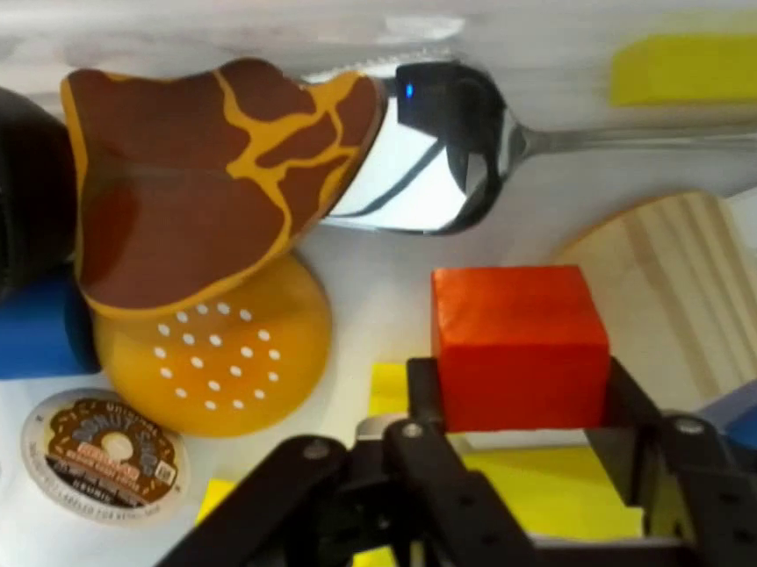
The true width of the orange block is 4.1 cm.
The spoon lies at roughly 18.7 cm from the camera.
